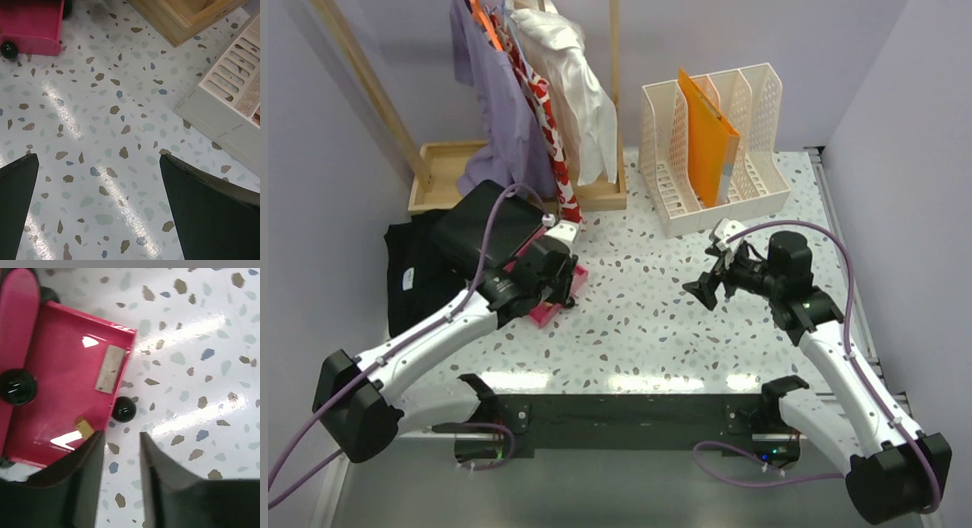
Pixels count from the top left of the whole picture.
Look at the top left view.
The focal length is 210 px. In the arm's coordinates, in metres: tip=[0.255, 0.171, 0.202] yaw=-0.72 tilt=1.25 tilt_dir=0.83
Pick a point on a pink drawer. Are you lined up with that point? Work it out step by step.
Pink drawer: at (9, 27)
Going straight down, the gripper lands at: (91, 190)
Error right in the picture: about -0.161 m
Error up in the picture: about 0.299 m
Picture right, in the arm's axes = (cos(yaw), sin(yaw)) = (cos(-0.72), sin(-0.72)) = (0.752, -0.659)
Picture up, in the arm's axes = (-sin(yaw), cos(yaw)) = (0.659, 0.752)
Move = error right * picture right + error up * picture up = -0.161 * (0.752, -0.659) + 0.299 * (0.659, 0.752) = (0.076, 0.331) m
New position = tip + move = (0.255, 0.171) + (0.076, 0.331) = (0.331, 0.502) m
Length of the move = sqrt(0.076^2 + 0.331^2) = 0.340 m
Lined up (within 0.02 m)? 0.340 >= 0.02, so no
